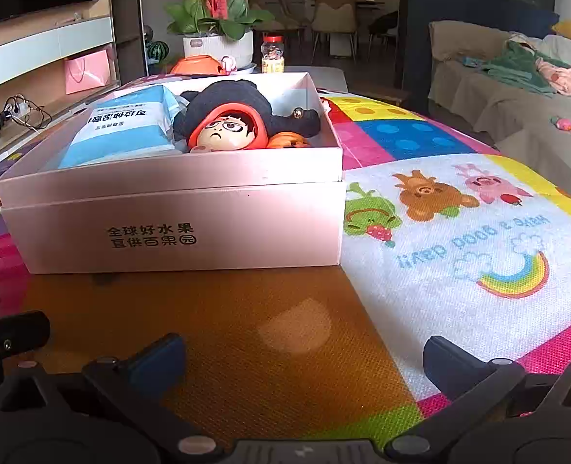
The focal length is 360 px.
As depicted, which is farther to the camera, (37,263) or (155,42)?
(155,42)

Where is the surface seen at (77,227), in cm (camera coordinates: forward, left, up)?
(17.9, 11.6, 0.4)

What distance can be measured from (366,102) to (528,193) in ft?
0.817

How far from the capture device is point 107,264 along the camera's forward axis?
194 mm

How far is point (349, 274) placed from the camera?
0.197m

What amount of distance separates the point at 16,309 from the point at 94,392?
15.3 centimetres

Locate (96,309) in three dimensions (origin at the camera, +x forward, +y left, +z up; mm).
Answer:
(176, 103, -41)

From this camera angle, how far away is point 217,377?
0.474 feet

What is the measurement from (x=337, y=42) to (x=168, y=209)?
4.038 meters

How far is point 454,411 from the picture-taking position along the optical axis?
0.062 meters

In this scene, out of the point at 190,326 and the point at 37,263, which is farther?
the point at 37,263

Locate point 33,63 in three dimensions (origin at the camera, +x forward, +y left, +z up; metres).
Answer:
(1.493, 1.398, 0.949)

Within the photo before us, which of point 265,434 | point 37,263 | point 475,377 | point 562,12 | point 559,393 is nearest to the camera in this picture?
point 559,393

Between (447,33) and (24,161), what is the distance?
1956 millimetres

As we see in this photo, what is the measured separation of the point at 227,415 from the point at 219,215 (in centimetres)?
9.5

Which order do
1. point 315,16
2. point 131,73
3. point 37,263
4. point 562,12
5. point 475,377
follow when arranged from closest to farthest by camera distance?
point 475,377 < point 37,263 < point 562,12 < point 131,73 < point 315,16

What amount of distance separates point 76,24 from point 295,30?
262.1 cm

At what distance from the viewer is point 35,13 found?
4.688ft

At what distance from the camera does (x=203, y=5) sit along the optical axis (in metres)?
1.070

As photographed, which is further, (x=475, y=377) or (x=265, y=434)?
(x=265, y=434)

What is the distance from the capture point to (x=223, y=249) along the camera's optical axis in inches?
7.50

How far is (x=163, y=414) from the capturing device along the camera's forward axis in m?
0.064

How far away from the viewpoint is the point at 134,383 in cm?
9.1
